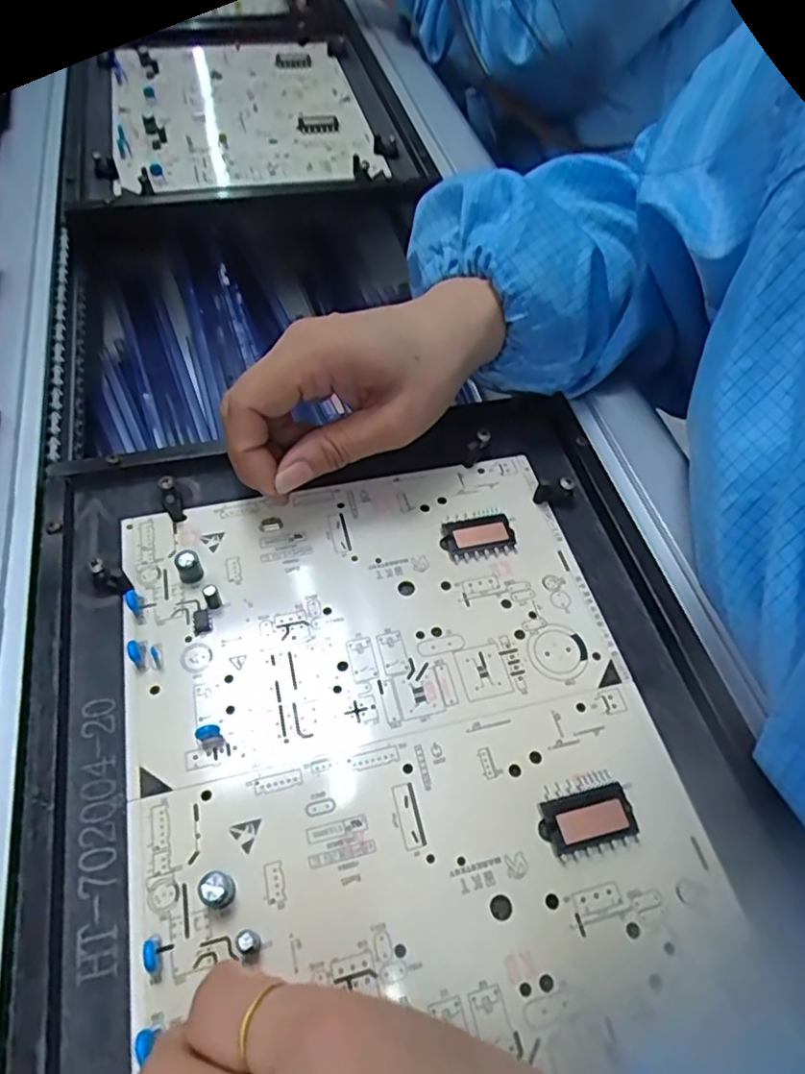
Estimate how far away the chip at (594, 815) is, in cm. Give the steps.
Opposite edges: (539, 834), (632, 807)
True size ≈ 3.7 cm
Size in pixels = sqrt((632 - 539)^2 + (834 - 807)^2) = 97 px
Focal length ≈ 640 px
Depth = focal length * true size / size in pixels = 640 * 3.7 / 97 = 24.4 cm
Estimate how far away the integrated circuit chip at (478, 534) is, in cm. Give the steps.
Opposite edges: (440, 545), (514, 532)
True size ≈ 3.7 cm
Size in pixels = sqrt((514 - 440)^2 + (545 - 532)^2) = 75 px
Depth = focal length * true size / size in pixels = 640 * 3.7 / 75 = 31.6 cm
